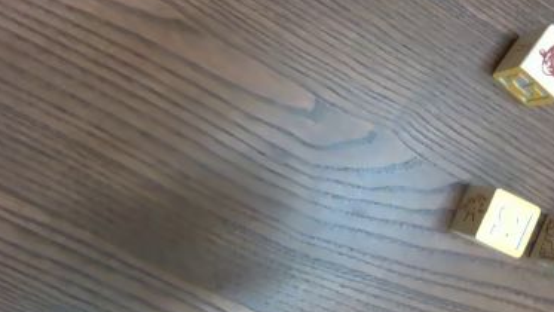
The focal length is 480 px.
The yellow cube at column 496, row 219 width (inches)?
1.6 in

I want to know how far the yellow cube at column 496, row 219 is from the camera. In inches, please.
10.3 in

